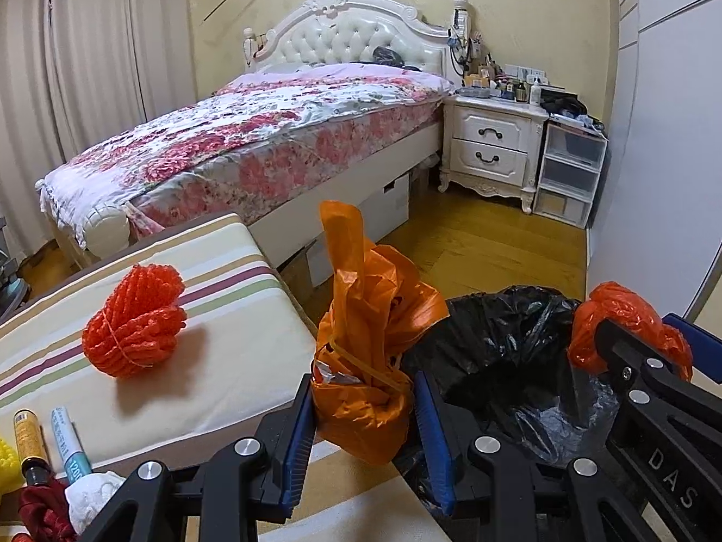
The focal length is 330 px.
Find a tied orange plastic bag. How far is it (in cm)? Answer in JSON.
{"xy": [367, 348], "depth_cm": 10.5}
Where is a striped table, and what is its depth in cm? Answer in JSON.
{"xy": [231, 260], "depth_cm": 26.6}
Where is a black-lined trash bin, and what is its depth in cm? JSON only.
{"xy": [502, 348], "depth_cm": 30.4}
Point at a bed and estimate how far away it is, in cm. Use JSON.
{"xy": [264, 141], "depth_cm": 71.9}
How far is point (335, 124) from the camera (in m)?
0.894
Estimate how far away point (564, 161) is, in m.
1.347
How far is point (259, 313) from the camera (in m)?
0.216
